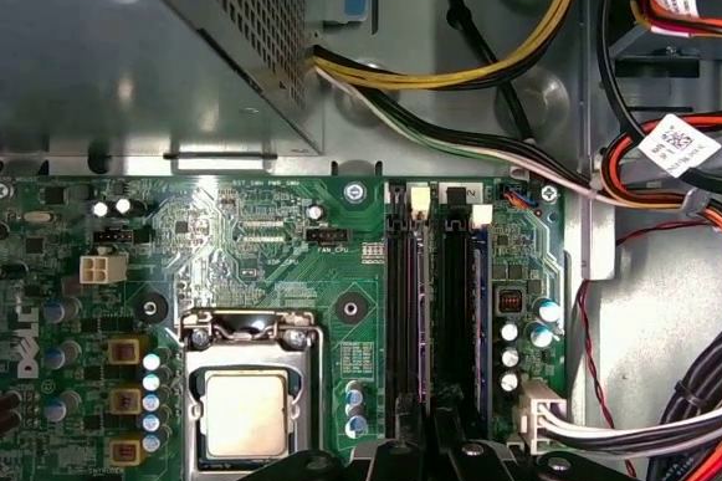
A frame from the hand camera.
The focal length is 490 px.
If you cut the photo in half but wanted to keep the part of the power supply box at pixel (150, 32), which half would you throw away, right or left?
right
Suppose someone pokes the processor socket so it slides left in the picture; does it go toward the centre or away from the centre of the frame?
away from the centre
